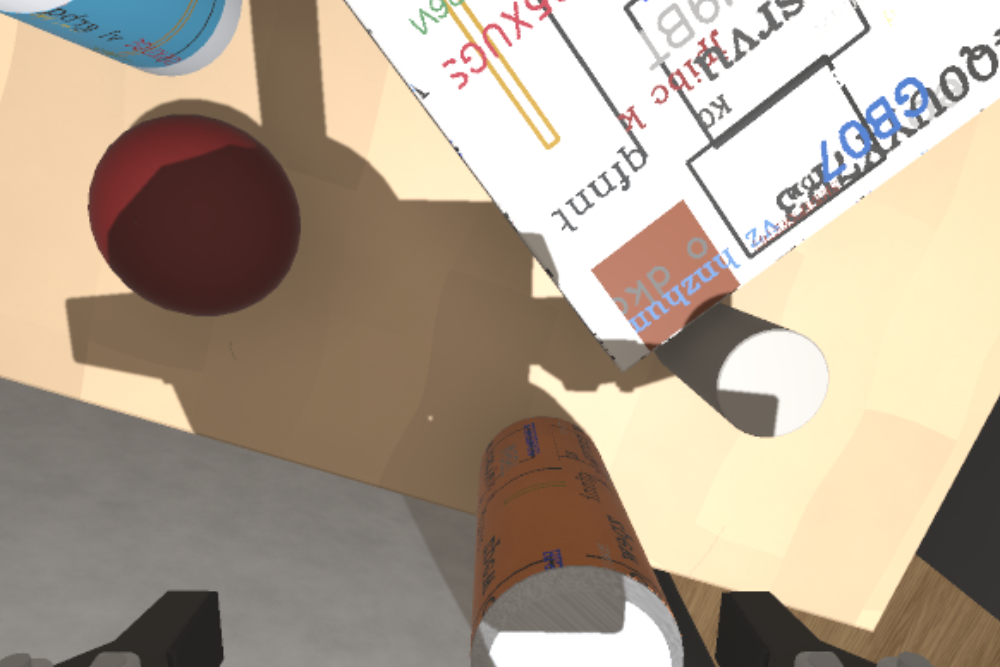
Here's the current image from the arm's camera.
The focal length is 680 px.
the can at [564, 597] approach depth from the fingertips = 2cm
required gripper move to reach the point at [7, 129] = Left 18cm, then up 11cm, then forward 16cm
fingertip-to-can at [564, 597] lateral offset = Right 2cm
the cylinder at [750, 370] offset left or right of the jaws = Right 8cm
